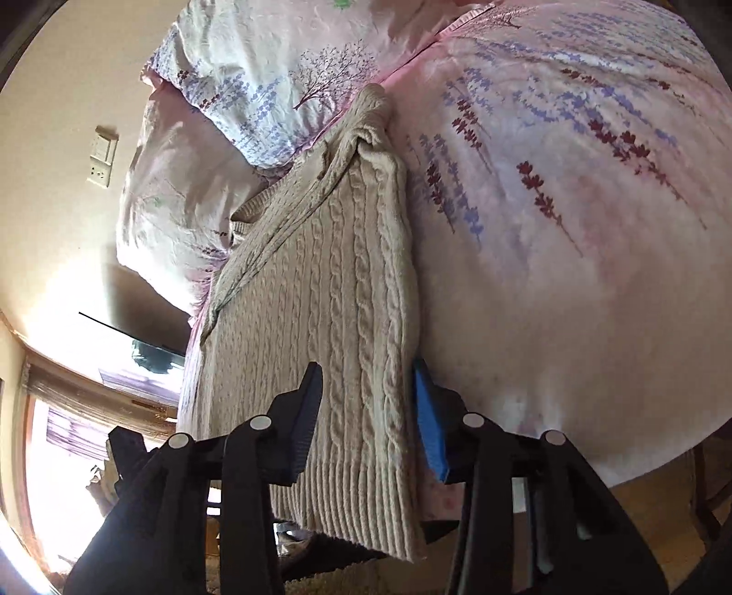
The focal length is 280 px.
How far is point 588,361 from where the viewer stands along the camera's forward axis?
0.072 metres

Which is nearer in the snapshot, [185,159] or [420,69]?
[420,69]

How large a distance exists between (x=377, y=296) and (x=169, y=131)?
0.503m

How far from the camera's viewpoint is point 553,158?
0.328ft

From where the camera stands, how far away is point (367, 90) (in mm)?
256

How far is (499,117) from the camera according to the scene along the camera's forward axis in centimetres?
13.5

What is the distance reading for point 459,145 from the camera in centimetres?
15.6

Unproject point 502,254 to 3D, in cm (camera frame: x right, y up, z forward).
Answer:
(6.1, 1.9, 11.3)

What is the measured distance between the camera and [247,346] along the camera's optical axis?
0.933 ft

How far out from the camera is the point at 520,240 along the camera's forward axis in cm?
10.7

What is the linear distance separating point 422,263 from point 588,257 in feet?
0.284

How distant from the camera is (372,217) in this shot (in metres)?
0.185

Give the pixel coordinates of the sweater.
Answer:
[320, 284]

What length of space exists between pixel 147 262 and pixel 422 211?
693 mm

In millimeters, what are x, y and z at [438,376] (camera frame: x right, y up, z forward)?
(33, -34, 118)

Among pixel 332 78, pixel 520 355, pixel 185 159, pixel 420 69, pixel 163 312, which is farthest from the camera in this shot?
pixel 163 312

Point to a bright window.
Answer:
(50, 440)

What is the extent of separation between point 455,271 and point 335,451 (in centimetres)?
11.0

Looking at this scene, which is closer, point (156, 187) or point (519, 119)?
point (519, 119)
